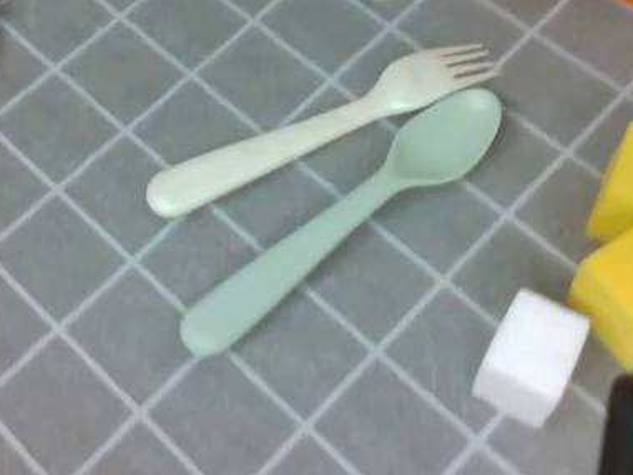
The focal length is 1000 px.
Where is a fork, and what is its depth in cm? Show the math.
Pixel: (314, 135)
Edge pixels: (146, 201), (485, 50)
Apparent span = √((485 − 146)² + (201 − 50)²) = 371 px
Actual span ≈ 16.2 cm
Distance from the camera = focal length × actual span / apparent span = 1000 × 16.2 / 371 = 43.7 cm
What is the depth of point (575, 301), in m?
0.379
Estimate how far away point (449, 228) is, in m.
0.406
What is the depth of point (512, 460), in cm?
36.3
